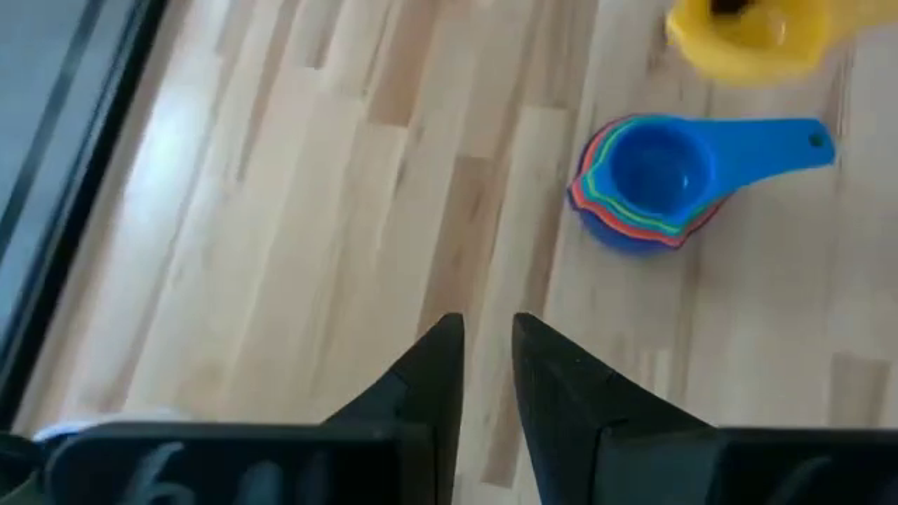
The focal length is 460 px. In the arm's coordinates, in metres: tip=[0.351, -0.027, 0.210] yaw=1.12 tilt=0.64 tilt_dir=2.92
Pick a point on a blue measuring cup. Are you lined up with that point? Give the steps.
Blue measuring cup: at (678, 162)
Going straight down, the gripper lands at: (522, 366)
Error right in the image ~ 0.098 m
Error up in the image ~ 0.114 m
Image right, in the arm's axes = (cos(yaw), sin(yaw)) = (cos(1.12), sin(1.12)) = (0.436, 0.900)
Image up, in the arm's axes = (-sin(yaw), cos(yaw)) = (-0.900, 0.436)
Move = error right * image right + error up * image up = 0.098 * (0.436, 0.900) + 0.114 * (-0.900, 0.436) = (-0.060, 0.138) m
New position = tip + move = (0.351, -0.027) + (-0.060, 0.138) = (0.291, 0.111) m
Distance to move = sqrt((-0.060)**2 + 0.138**2) = 0.150 m
Lined up (within 0.02 m)? 0.150 >= 0.02, so no
